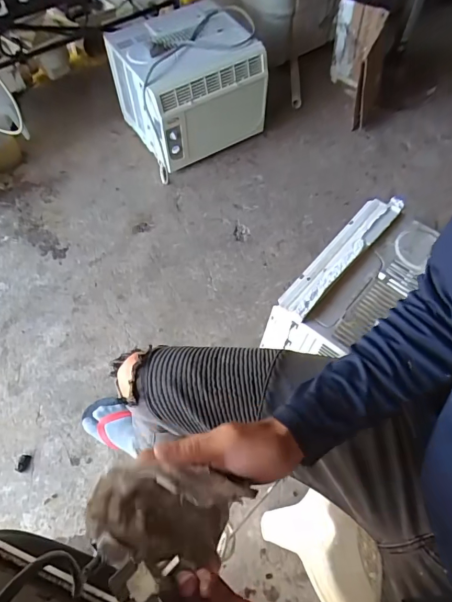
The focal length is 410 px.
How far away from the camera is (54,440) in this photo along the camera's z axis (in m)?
1.016

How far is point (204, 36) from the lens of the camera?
4.189 feet

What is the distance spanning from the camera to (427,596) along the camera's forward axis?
1.364ft

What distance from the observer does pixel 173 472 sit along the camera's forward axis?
1.124ft

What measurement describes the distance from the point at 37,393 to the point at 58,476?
0.234 metres

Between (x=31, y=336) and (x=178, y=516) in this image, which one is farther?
(x=31, y=336)

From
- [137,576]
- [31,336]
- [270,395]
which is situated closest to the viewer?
[137,576]

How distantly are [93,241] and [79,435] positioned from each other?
623 millimetres

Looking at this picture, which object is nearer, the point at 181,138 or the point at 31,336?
the point at 31,336

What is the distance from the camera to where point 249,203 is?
1.407 meters

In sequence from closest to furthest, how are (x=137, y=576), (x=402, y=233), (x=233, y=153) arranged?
(x=137, y=576) < (x=402, y=233) < (x=233, y=153)

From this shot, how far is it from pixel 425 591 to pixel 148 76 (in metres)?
1.336

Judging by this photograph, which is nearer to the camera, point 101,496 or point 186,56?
point 101,496

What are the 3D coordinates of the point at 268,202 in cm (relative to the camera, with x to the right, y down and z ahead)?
(13.9, -32.8, 139.4)

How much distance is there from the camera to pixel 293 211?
1394 millimetres

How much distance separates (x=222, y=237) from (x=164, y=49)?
0.584 m

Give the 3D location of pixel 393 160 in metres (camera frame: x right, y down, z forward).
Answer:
(0.586, -0.490, 1.490)

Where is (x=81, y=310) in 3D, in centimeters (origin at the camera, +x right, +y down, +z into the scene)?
(-42.9, 3.1, 119.1)

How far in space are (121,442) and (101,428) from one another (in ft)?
0.239

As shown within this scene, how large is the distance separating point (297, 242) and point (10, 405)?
0.963 metres

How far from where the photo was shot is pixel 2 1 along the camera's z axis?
1.135 meters

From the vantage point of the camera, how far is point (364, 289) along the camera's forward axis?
0.928 m

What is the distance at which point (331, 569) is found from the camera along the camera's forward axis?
529 millimetres
